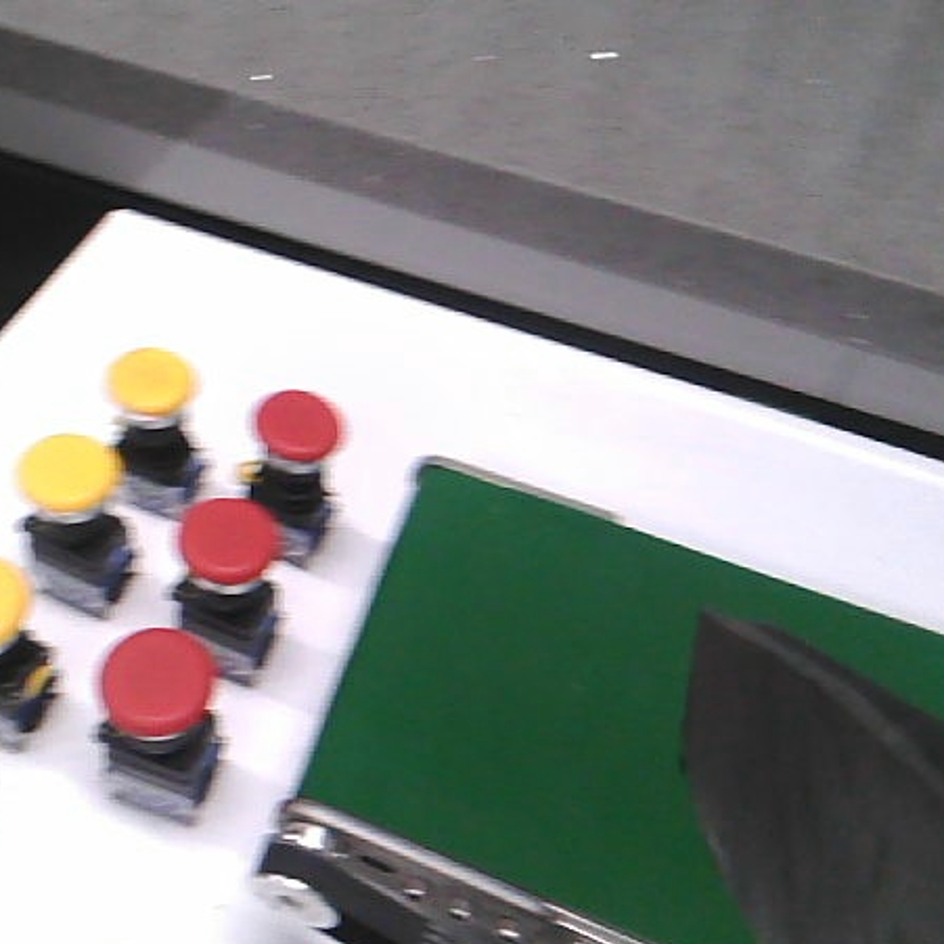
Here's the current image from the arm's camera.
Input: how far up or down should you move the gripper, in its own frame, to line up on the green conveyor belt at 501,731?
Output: 12.9 cm down
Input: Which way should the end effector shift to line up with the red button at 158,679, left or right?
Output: Left
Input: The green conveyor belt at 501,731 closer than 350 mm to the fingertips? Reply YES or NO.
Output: YES
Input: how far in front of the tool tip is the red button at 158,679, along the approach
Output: ~18.8 cm
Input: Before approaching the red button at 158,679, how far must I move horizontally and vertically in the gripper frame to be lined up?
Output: 5.5 cm left, 11.0 cm down
